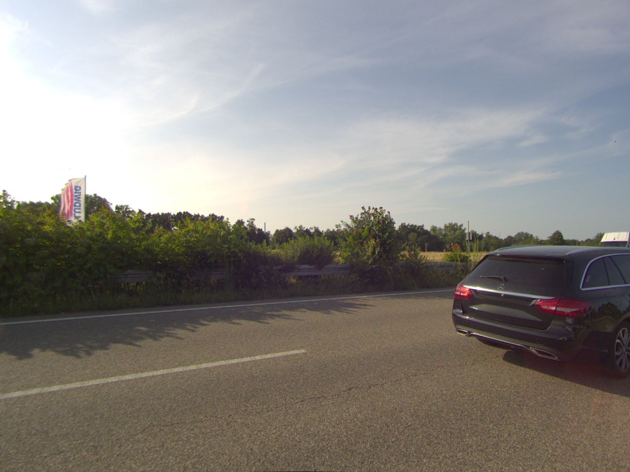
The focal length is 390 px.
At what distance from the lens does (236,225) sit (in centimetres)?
1046

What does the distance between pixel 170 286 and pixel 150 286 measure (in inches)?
17.8

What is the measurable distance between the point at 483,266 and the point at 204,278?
7042 mm

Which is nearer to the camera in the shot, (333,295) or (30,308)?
(30,308)

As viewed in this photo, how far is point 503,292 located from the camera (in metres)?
3.53

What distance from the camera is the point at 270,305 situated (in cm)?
822

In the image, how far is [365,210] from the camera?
12.9 m

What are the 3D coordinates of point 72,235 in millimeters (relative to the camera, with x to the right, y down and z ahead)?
(-5446, -14, 8527)

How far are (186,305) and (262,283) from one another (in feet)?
8.46

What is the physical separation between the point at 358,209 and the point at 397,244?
6.64 ft

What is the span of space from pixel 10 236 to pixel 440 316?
823 cm

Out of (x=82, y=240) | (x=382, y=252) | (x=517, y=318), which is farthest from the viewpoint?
(x=382, y=252)

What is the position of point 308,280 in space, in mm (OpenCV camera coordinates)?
(-182, 1233, 11174)

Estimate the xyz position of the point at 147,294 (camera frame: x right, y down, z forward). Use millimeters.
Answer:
(-3679, 1234, 8393)

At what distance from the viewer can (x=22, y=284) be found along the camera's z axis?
7.34 metres

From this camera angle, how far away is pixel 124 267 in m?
8.78

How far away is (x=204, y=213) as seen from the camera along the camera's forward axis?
10254 millimetres

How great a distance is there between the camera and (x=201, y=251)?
31.9 ft

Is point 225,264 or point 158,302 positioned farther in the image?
point 225,264

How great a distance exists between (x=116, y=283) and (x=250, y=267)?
10.7ft

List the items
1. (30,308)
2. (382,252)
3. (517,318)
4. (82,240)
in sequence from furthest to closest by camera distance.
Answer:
(382,252) → (82,240) → (30,308) → (517,318)

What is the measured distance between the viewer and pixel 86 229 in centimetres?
831

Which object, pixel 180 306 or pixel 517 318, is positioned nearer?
pixel 517 318
